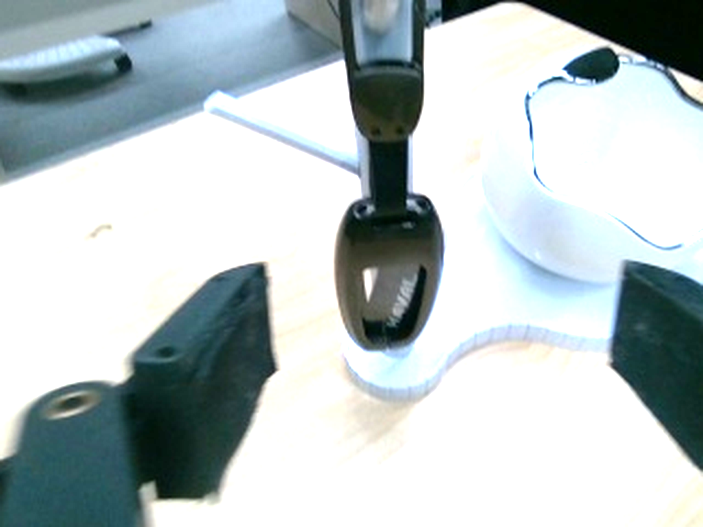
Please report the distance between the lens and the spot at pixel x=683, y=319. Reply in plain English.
The camera's distance to the spot at pixel x=683, y=319 comes out to 72 millimetres.
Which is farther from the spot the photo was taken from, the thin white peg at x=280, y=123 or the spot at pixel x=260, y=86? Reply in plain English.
Depth comparison of the thin white peg at x=280, y=123 and the spot at pixel x=260, y=86: the farther is the spot at pixel x=260, y=86.
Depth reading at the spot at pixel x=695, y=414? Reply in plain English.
From the lens, the spot at pixel x=695, y=414 is about 70 millimetres away.
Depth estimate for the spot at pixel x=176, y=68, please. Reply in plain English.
The depth of the spot at pixel x=176, y=68 is 1680 millimetres.
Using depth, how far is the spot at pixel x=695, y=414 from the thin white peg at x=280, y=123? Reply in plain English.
A string stretched from the spot at pixel x=695, y=414 to the thin white peg at x=280, y=123 would measure 136 millimetres.
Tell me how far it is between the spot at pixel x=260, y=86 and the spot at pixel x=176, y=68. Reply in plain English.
The direct distance between the spot at pixel x=260, y=86 and the spot at pixel x=176, y=68 works out to 335 millimetres.
